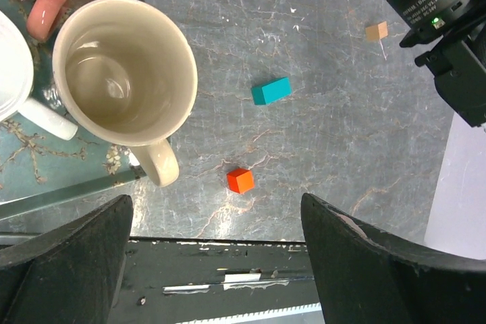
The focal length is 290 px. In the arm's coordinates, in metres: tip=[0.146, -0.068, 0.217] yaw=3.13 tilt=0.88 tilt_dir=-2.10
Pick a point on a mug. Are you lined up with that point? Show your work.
Mug: at (124, 65)
Going straight down, the gripper lands at: (158, 173)
Gap right in the picture ≈ 0.002 m
Gap up in the picture ≈ 0.094 m
Picture right, in the arm's axes = (cos(yaw), sin(yaw)) = (cos(3.13), sin(3.13)) = (-1.000, 0.012)
Picture up, in the arm's axes = (-sin(yaw), cos(yaw)) = (-0.012, -1.000)
Move = gap right * picture right + gap up * picture up = 0.002 * (-1.000, 0.012) + 0.094 * (-0.012, -1.000) = (-0.003, -0.094) m
Goal = tip + move = (0.146, -0.068) + (-0.003, -0.094) = (0.143, -0.162) m
Length of the move = sqrt((-0.003)^2 + (-0.094)^2) = 0.094 m
Lined up (within 0.02 m)? 0.094 >= 0.02, so no
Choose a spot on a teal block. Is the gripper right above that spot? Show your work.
Teal block: at (271, 91)
Going straight down, the gripper lands at: (158, 173)
Gap right in the picture ≈ 0.197 m
Gap up in the picture ≈ 0.076 m
Picture right, in the arm's axes = (cos(yaw), sin(yaw)) = (cos(3.13), sin(3.13)) = (-1.000, 0.012)
Picture up, in the arm's axes = (-sin(yaw), cos(yaw)) = (-0.012, -1.000)
Move = gap right * picture right + gap up * picture up = 0.197 * (-1.000, 0.012) + 0.076 * (-0.012, -1.000) = (-0.198, -0.074) m
Goal = tip + move = (0.146, -0.068) + (-0.198, -0.074) = (-0.052, -0.142) m
Length of the move = sqrt((-0.198)^2 + (-0.074)^2) = 0.211 m
Lined up (within 0.02 m)? 0.211 >= 0.02, so no
